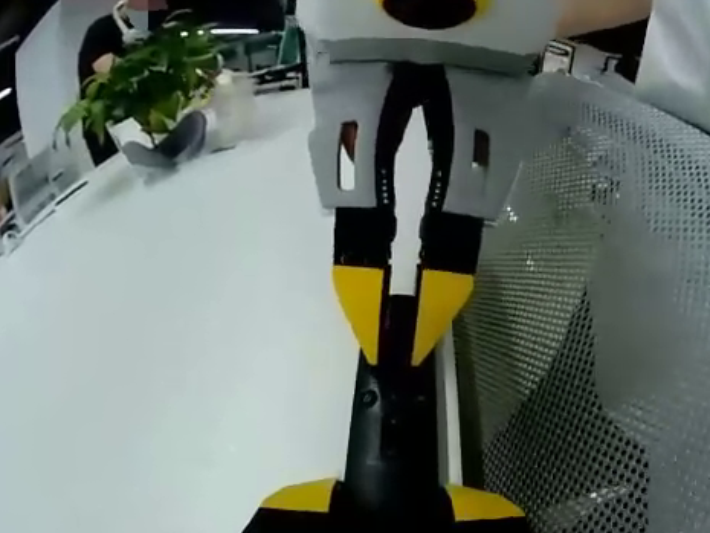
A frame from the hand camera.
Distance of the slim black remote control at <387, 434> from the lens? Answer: 12.2cm.
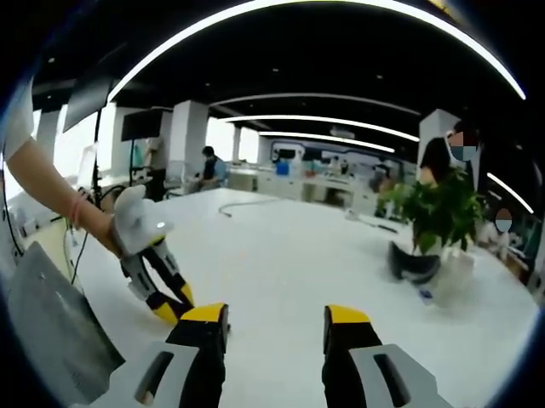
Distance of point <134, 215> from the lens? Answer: 16.0cm.
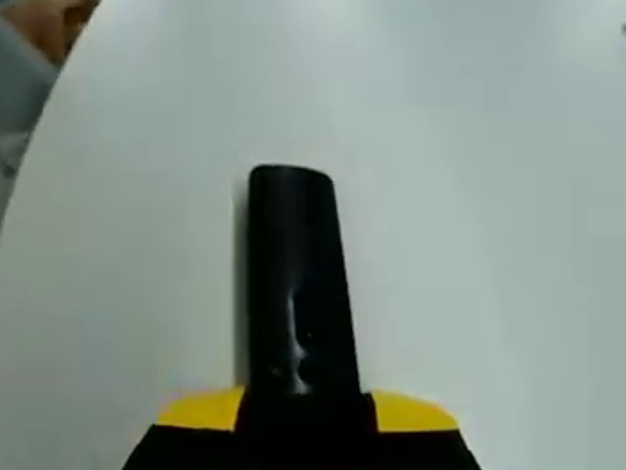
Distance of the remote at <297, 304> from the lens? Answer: 11.8cm.
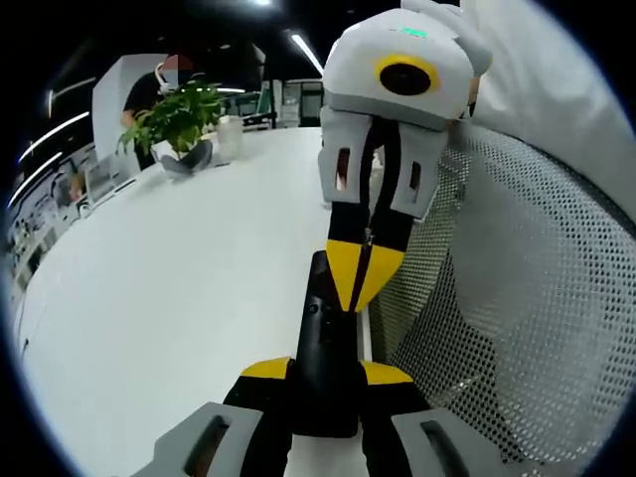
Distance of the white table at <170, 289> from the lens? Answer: 16.7cm.
